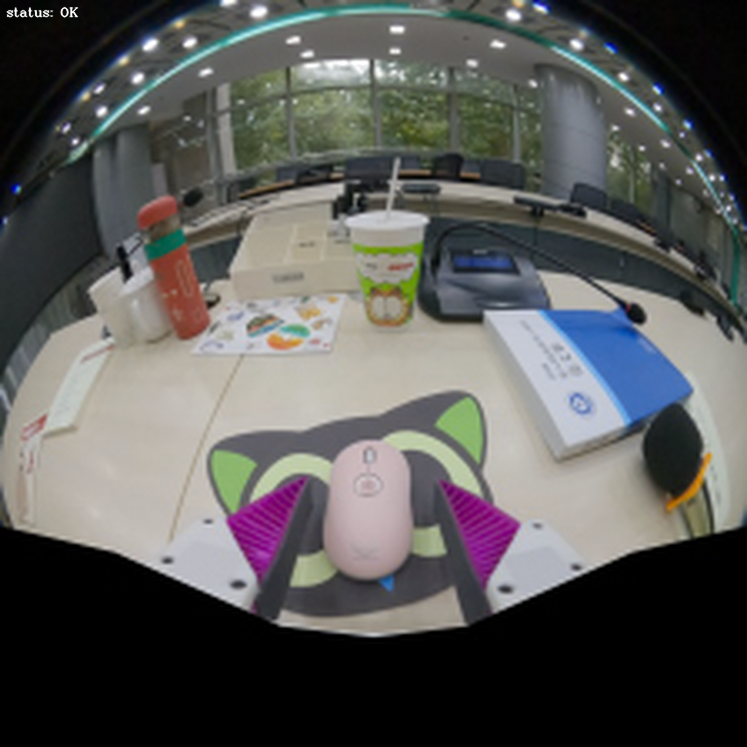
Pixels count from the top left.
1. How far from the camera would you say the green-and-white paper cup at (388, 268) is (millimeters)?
approx. 294 millimeters
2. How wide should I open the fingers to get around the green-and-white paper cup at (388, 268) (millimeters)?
approx. 65 millimeters
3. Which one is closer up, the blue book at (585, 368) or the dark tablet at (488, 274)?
the blue book
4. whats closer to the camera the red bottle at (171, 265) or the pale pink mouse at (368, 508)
the pale pink mouse
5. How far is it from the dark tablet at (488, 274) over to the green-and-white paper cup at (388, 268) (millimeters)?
approx. 176 millimeters
